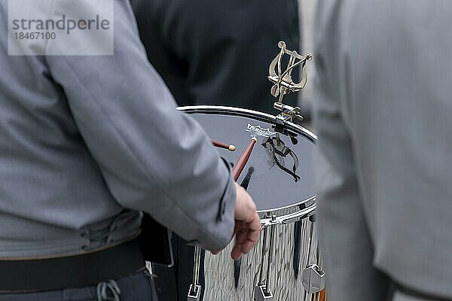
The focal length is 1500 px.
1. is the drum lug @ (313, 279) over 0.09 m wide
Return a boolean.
false
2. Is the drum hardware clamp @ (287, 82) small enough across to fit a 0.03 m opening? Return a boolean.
false
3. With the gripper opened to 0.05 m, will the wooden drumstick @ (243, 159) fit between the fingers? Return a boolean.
true
